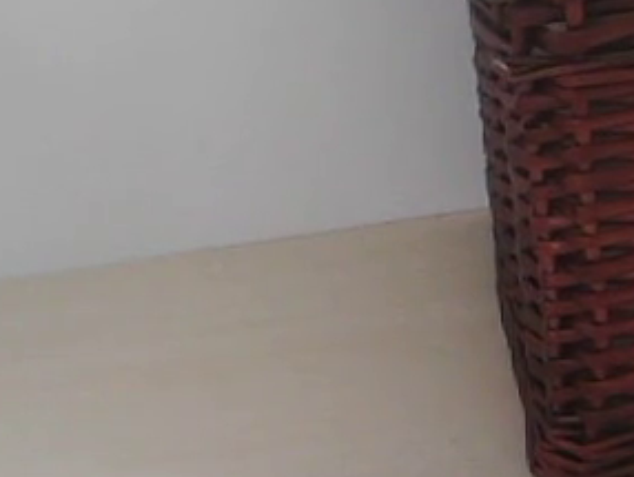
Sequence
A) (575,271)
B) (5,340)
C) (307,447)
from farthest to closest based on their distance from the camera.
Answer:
(5,340) > (307,447) > (575,271)

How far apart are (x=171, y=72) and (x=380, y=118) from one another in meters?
0.130

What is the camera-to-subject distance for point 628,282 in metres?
0.409

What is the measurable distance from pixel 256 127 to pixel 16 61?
0.476 feet

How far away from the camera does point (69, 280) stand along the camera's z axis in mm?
707

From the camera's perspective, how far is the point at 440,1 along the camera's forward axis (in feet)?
2.103

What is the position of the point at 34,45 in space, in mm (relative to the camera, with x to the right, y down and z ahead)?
(-164, -111, 639)

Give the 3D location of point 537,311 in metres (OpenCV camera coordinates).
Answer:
(0.091, 0.030, 0.447)

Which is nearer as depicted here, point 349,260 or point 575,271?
point 575,271

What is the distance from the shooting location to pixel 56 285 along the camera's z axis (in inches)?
27.69

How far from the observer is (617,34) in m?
0.353

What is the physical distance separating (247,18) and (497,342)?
236 millimetres

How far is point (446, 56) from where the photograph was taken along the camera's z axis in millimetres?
657

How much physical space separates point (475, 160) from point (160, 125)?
198 mm

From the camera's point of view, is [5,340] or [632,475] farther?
[5,340]

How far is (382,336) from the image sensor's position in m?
0.603

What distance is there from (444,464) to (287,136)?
0.255m

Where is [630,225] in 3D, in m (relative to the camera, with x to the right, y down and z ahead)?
(0.113, -0.005, 0.395)

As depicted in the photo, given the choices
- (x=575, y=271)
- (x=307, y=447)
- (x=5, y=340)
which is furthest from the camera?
(x=5, y=340)

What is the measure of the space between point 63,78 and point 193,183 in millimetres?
101

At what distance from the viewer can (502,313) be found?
59.4 centimetres

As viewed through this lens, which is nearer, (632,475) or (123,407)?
(632,475)

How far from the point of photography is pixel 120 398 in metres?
0.585
